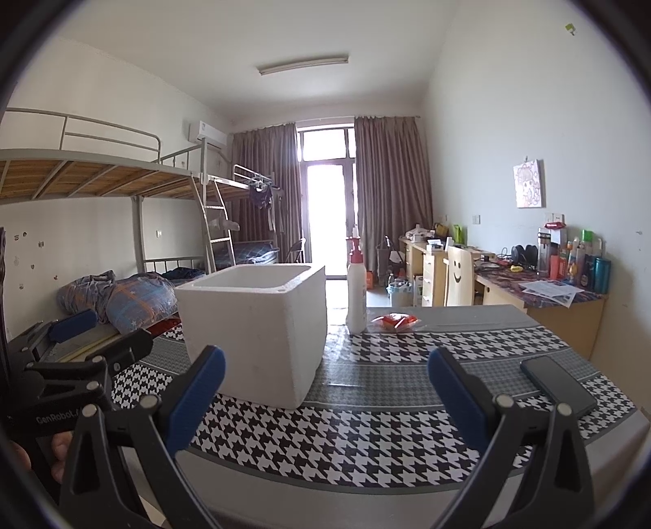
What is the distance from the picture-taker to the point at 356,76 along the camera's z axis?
268.1 cm

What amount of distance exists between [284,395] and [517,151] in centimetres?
190.5

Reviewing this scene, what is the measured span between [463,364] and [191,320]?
0.421m

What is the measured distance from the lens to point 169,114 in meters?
2.304

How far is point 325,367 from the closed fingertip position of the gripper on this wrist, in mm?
286

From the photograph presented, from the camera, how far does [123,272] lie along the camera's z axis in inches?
77.58

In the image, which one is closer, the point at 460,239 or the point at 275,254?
the point at 460,239

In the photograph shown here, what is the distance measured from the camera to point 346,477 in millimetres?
183

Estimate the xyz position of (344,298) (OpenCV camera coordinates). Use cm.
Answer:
(23.6, 27.6, 319.3)

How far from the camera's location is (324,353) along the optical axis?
1.446ft

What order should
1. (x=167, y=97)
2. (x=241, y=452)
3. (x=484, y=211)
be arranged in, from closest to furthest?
(x=241, y=452), (x=484, y=211), (x=167, y=97)

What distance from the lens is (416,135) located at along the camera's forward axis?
3.399 m

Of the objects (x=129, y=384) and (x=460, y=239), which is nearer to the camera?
(x=129, y=384)

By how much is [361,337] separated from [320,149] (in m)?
4.069

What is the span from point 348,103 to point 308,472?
452.9 cm

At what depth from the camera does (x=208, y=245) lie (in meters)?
1.873

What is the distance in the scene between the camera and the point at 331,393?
323mm

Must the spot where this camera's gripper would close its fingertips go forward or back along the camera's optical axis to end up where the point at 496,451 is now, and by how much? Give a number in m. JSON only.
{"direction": "back", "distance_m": 0.086}

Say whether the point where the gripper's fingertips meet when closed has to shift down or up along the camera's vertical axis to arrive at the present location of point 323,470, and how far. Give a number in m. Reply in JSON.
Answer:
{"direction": "down", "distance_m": 0.154}

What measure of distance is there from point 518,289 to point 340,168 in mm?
3677

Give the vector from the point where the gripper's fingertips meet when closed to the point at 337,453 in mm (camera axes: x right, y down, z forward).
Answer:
(11, 149, 86)

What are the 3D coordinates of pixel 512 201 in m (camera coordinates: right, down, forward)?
(1.344, -0.547, 1.373)

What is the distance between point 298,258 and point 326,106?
2.661 meters

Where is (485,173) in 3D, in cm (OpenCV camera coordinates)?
(139.4, -90.7, 171.8)

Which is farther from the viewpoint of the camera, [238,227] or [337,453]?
[238,227]

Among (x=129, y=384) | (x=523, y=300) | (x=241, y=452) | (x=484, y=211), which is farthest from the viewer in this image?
(x=484, y=211)

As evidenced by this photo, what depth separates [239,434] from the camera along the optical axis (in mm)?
240
